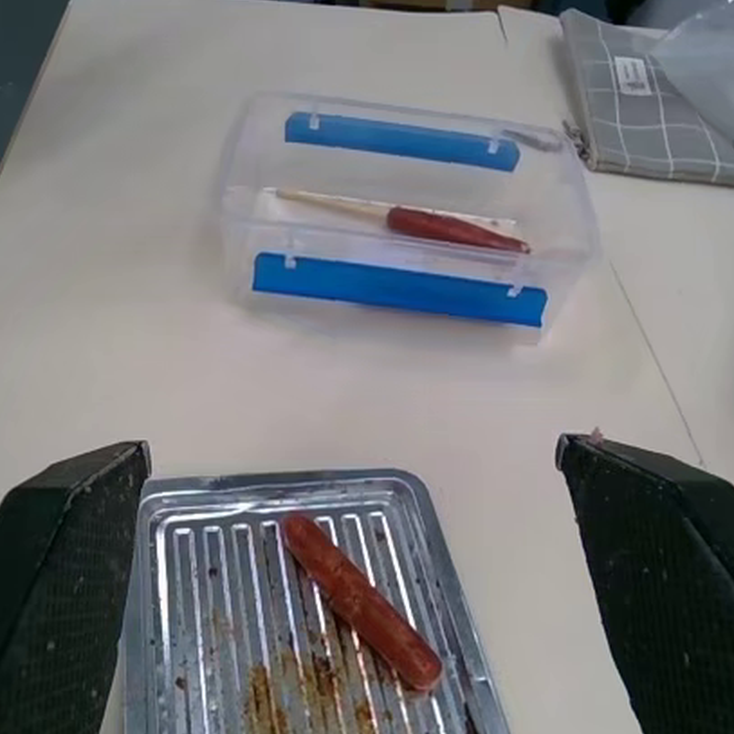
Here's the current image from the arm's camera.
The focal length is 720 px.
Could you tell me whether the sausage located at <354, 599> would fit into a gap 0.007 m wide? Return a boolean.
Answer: False
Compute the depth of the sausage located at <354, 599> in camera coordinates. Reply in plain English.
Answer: The sausage located at <354, 599> has a depth from the camera of 28.1 cm.
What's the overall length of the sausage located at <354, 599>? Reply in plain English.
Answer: From one end to the other, the sausage located at <354, 599> is roughly 8.8 cm.
